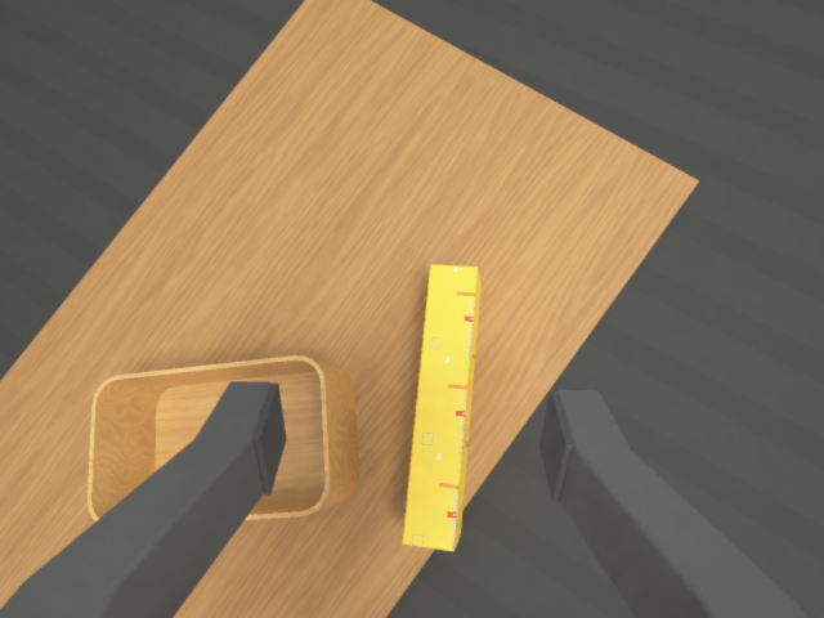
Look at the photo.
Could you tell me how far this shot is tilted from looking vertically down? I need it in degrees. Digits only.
15
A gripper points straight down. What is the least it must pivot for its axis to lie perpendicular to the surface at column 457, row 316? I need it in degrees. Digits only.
0
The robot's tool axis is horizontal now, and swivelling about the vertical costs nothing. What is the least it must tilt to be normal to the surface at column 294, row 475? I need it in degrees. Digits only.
90
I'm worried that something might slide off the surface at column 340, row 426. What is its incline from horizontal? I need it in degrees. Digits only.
90
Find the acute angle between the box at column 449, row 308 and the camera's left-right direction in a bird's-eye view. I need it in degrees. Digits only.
84
